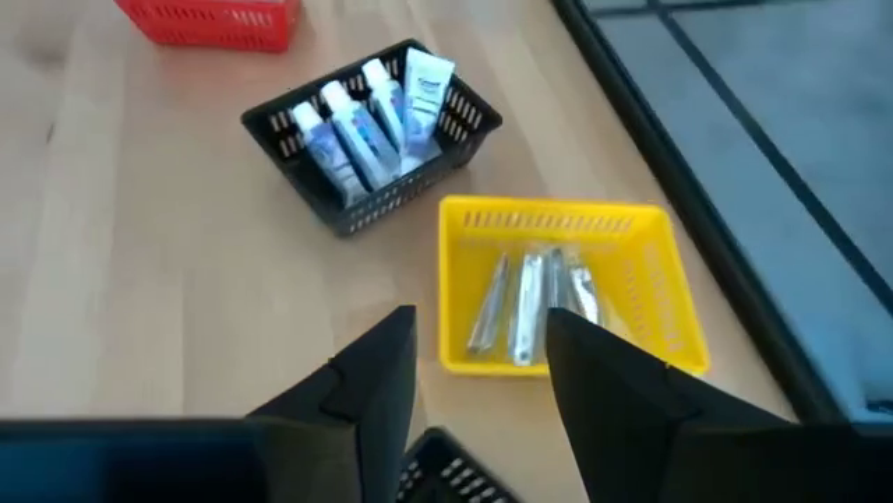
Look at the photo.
Required end-effector translation to the white tube seen at (429,70)? No need to be exact.

2 cm to the left, 6 cm up, 27 cm forward

Is the yellow basket seen at (491,225) on the gripper's right or left side?

Right

Robot, how far are your fingertips from the black basket seen at (469,119)? No need to be exact.

Approximately 28 cm

What advance is still needed to bring the fingertips level with the yellow basket seen at (491,225)? No need to be exact.

Approximately 20 cm

